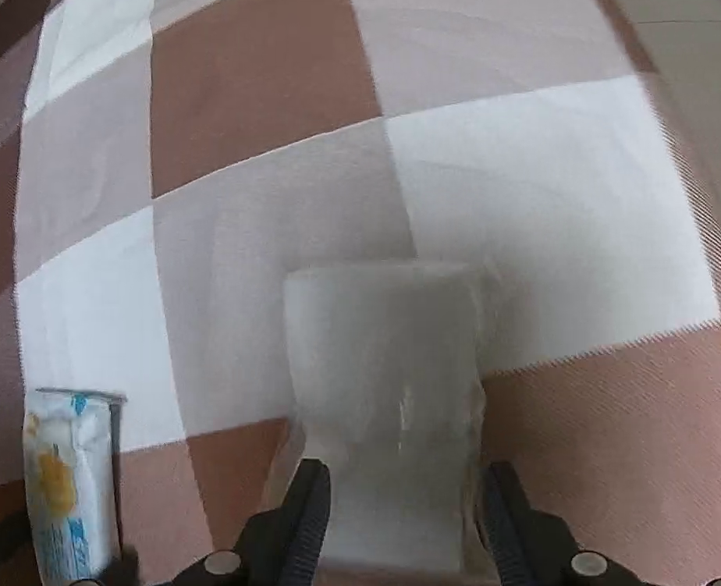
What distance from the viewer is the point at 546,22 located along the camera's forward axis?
15.0 centimetres

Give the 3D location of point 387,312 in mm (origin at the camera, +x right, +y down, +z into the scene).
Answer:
(8, 6, 142)

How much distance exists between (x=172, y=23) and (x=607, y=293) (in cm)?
21.7

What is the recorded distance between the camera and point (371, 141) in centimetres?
15.8

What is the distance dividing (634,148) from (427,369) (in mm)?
101

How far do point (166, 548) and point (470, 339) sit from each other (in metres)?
0.14

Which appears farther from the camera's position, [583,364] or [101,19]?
[101,19]

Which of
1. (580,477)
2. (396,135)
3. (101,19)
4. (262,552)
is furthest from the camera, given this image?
(101,19)

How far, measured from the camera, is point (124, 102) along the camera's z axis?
0.19 meters

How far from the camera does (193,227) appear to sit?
16.9 centimetres

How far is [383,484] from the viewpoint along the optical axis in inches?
5.20

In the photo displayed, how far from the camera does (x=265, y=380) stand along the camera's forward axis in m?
0.15

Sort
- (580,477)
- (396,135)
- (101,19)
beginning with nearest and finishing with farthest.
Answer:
(580,477) < (396,135) < (101,19)

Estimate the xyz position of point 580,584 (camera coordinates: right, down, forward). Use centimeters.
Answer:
(3.7, 4.9, 6.4)

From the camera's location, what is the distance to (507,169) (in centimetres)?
14.6

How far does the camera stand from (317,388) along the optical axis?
143 mm

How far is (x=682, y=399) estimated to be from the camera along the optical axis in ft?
0.40

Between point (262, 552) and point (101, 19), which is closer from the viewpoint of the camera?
point (262, 552)

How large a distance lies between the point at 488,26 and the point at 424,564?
0.19 meters

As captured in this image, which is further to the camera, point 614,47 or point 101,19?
point 101,19

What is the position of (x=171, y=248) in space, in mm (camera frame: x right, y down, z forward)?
(-71, -18, 170)

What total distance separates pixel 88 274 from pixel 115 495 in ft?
0.30

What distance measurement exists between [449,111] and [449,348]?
79 mm
